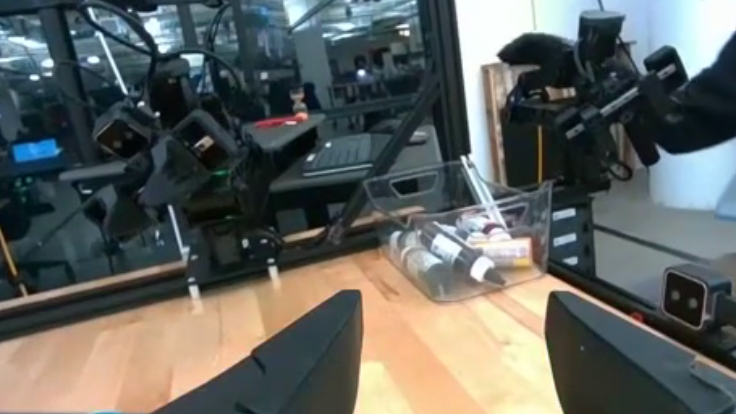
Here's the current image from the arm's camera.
Looking at the spot at (576, 180) and the spot at (668, 322), the camera sits closer to the spot at (668, 322).
Looking through the camera, the spot at (62, 223) is about 133 inches away.
The distance from the camera to the spot at (612, 342) is 3 inches.
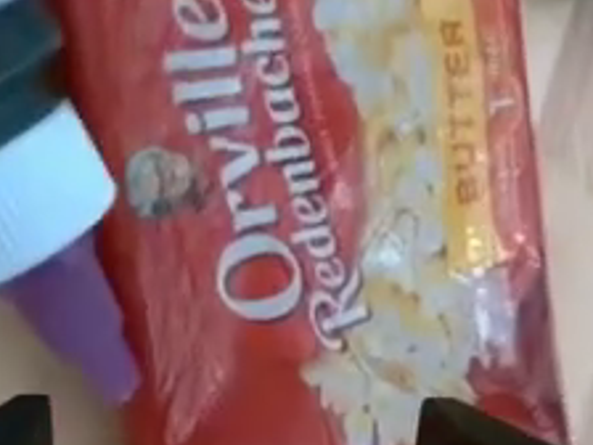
Looking at the red popcorn packet at (329, 255) and the spot at (583, 176), the camera sits closer to the red popcorn packet at (329, 255).
Looking through the camera, the spot at (149, 295) is about 5 inches away.
The distance from the camera to the spot at (104, 170) is 5 inches.
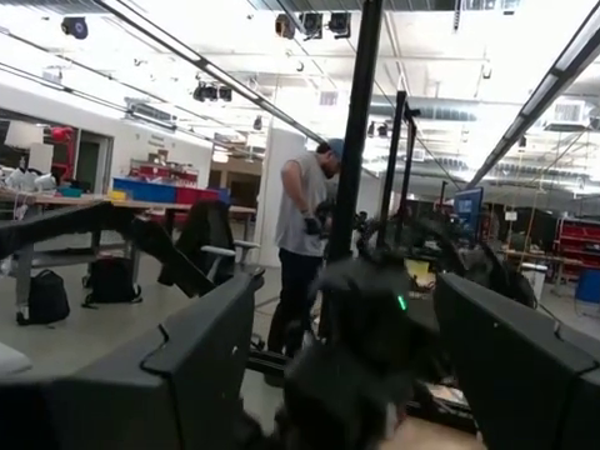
Looking at the spot at (40, 166) and the spot at (249, 158), the camera sits closer to the spot at (40, 166).
Looking through the camera, the spot at (131, 116) is about 221 inches away.
The distance from the camera to the spot at (271, 368) is 34 inches.
